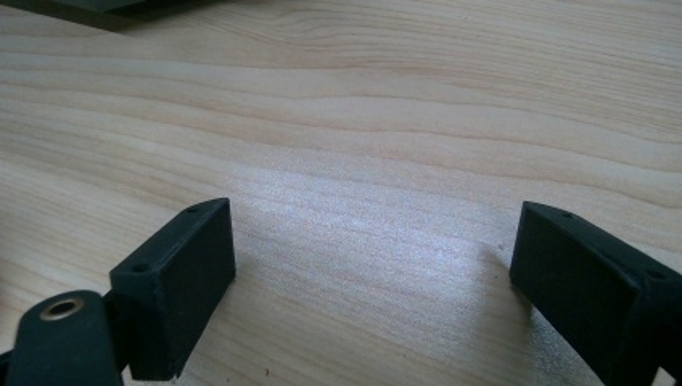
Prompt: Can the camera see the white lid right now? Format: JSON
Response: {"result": false}

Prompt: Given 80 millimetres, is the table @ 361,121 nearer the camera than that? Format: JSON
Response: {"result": false}

